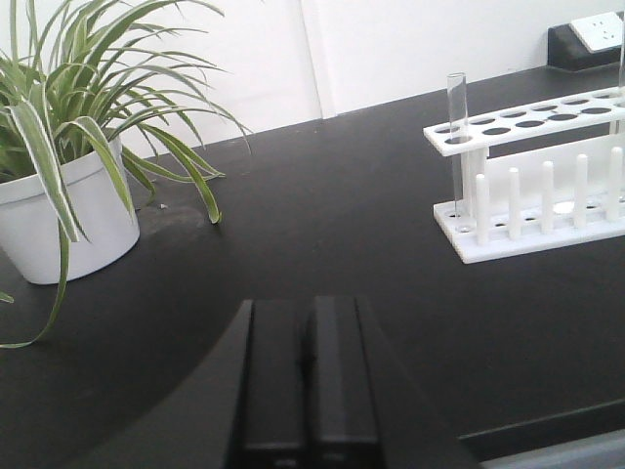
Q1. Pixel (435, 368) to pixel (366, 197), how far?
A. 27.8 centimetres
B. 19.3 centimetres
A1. A

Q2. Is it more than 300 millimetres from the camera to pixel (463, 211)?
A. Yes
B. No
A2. A

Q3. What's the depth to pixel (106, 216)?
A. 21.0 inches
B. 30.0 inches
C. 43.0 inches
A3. A

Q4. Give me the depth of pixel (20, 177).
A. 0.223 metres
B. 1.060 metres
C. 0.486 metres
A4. C

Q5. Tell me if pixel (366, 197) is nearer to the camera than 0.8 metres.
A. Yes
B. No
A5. A

